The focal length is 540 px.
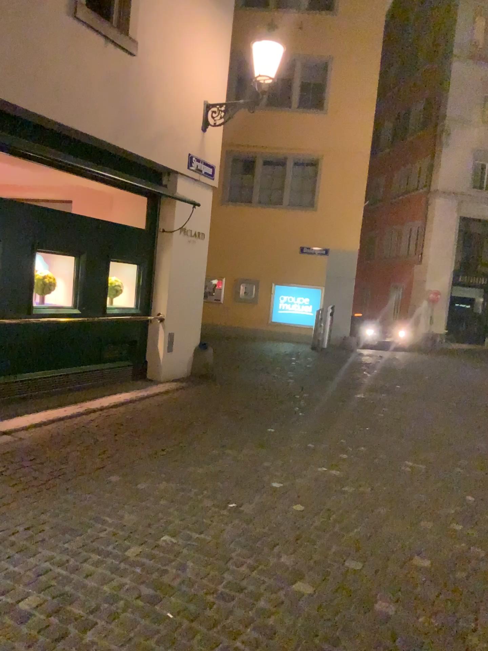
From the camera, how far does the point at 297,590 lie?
2.74 meters

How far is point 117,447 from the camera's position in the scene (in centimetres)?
483

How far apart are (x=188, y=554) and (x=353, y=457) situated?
2.26 m

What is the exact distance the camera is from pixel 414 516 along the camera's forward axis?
378cm

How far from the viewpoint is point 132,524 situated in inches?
131

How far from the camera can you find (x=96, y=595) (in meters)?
2.56

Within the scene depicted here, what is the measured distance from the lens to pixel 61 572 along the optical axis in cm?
275

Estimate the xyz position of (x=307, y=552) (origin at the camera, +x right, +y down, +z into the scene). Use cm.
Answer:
(37, 135, 313)

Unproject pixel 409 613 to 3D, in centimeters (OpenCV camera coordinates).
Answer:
(82, 144, 265)

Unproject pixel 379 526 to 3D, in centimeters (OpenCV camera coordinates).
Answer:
(89, 137, 356)

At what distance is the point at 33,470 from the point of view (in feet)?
13.6

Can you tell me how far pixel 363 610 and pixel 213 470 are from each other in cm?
195

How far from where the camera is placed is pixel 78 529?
3225mm

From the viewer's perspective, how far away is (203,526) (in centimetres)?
335
